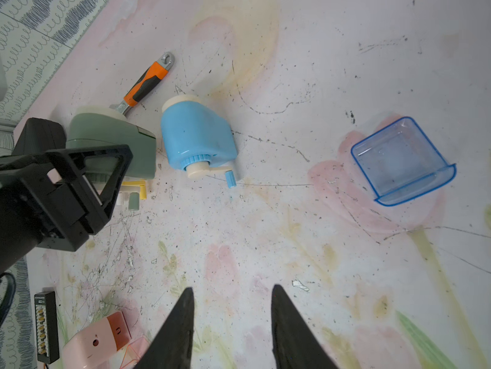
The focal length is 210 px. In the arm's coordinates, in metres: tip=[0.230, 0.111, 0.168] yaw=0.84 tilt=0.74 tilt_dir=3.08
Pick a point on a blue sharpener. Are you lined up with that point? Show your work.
Blue sharpener: pixel (193, 137)
Spot straight below the gripper: (299, 242)
Gap right in the image: about -0.085 m
Gap up in the image: about 0.101 m
Image right, in the arm's axes = (cos(yaw), sin(yaw)) = (cos(0.84), sin(0.84)) = (0.667, 0.745)
Image up, in the arm's axes = (-sin(yaw), cos(yaw)) = (-0.745, 0.667)
Move = gap right * image right + gap up * image up = -0.085 * (0.667, 0.745) + 0.101 * (-0.745, 0.667) = (-0.132, 0.004) m
Target = tip + move = (0.230, 0.111) + (-0.132, 0.004) = (0.098, 0.115) m
Length of the move = sqrt((-0.132)^2 + 0.004^2) = 0.132 m
Lined up (within 0.02 m)? 0.132 >= 0.02, so no
